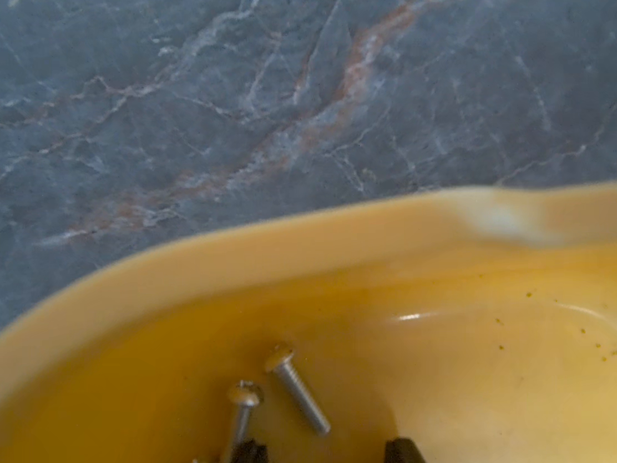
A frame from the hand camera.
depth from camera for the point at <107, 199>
I'd estimate 10.6 centimetres.

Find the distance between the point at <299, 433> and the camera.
Maybe 9.4 centimetres.

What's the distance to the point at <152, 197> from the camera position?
Looks like 10.6 centimetres.

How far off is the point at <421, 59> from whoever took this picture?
Looks like 10.8 centimetres.

